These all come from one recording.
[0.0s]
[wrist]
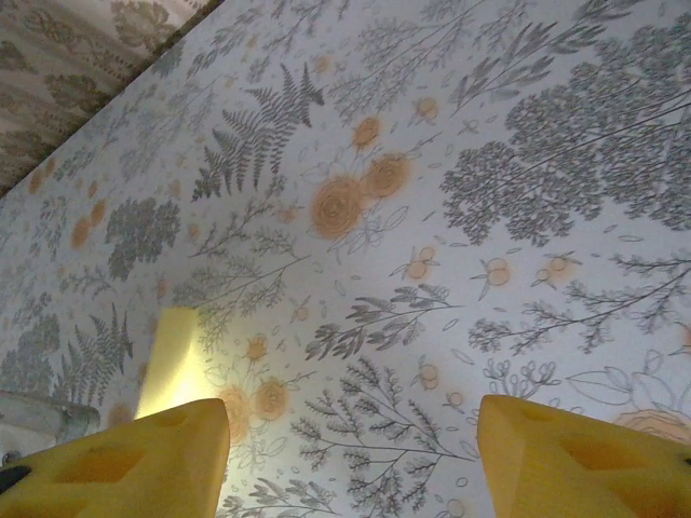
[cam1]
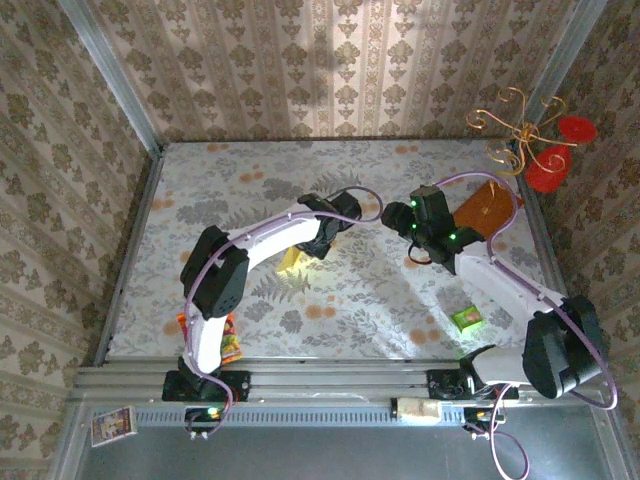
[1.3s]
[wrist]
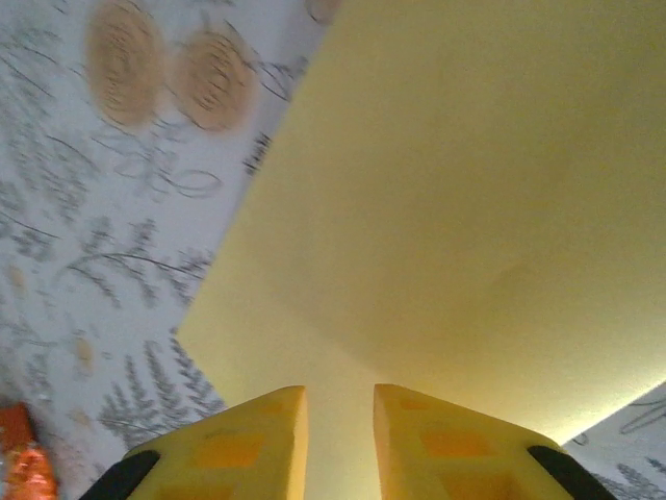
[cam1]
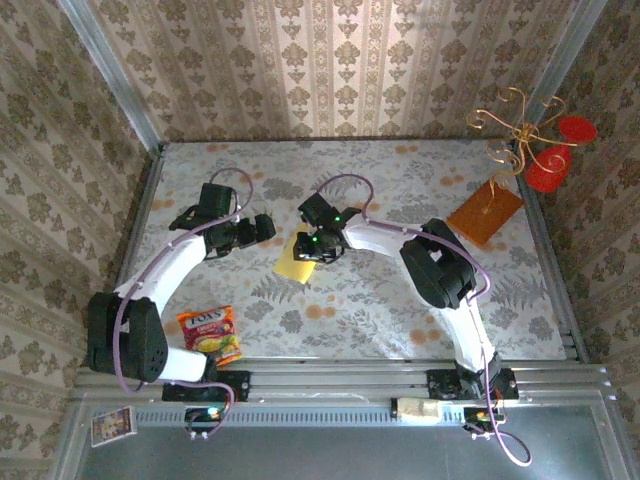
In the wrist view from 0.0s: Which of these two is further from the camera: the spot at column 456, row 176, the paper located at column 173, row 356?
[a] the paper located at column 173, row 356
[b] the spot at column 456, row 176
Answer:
a
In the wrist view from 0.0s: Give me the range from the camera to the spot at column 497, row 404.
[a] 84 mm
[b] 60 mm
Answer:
a
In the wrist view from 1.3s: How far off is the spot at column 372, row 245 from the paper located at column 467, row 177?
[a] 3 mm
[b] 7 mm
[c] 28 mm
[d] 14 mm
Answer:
c
